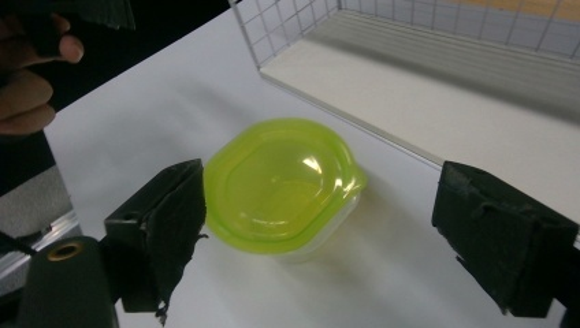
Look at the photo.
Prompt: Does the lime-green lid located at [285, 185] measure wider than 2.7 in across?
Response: yes

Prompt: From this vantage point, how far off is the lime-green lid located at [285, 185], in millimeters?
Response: 201

